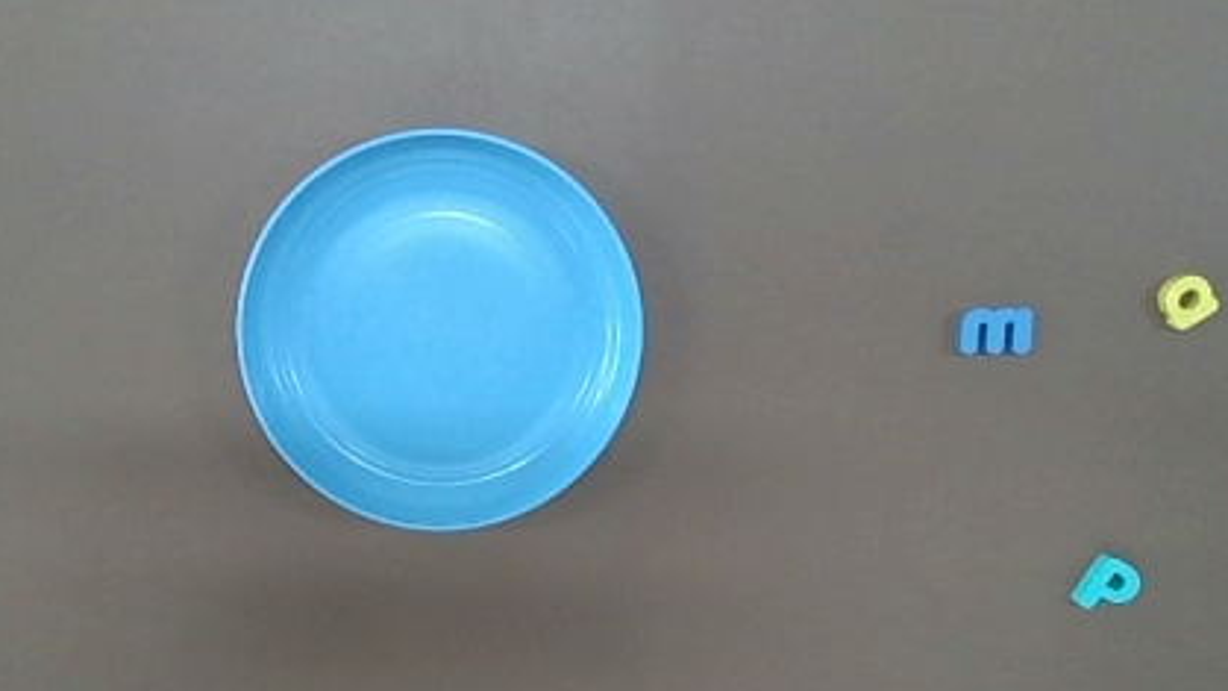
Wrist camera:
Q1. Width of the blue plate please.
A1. 8 inches.

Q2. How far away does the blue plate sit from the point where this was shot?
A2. 22 inches.

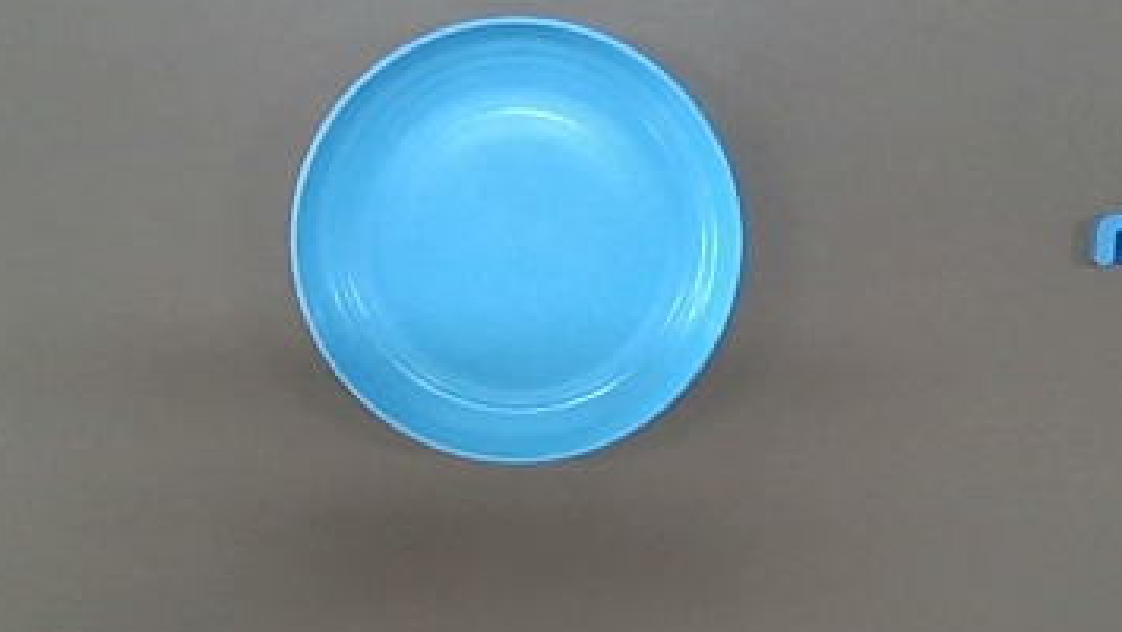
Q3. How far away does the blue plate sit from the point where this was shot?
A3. 22 inches.

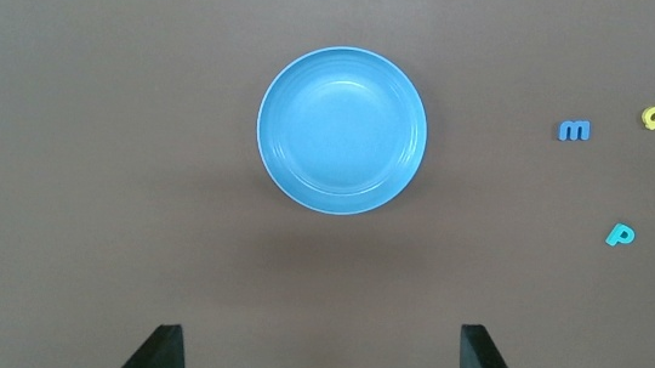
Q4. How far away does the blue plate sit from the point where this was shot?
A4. 22 inches.

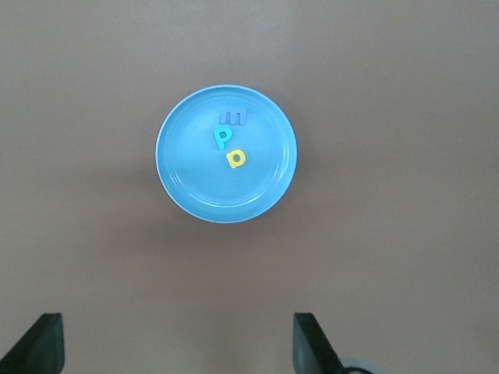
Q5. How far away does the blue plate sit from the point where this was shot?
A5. 22 inches.

